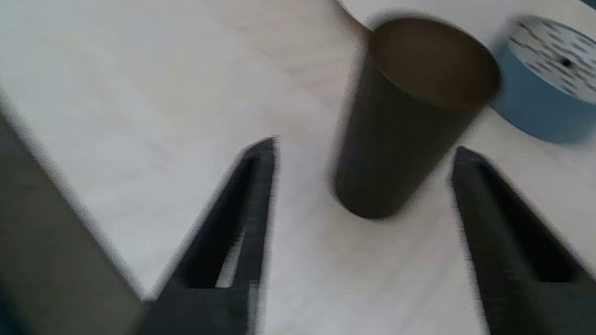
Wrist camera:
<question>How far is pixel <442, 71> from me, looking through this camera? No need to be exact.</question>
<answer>0.27 m.</answer>
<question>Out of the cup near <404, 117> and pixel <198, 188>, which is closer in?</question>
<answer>The cup near <404, 117>.</answer>
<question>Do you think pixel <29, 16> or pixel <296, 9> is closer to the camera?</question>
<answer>Pixel <29, 16>.</answer>
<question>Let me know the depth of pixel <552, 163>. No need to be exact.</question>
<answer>0.38 m.</answer>
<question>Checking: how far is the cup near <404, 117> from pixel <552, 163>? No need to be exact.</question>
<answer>0.23 m.</answer>
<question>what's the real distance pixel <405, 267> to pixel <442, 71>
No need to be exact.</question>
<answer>0.13 m.</answer>
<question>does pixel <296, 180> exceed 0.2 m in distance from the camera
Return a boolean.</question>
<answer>True</answer>
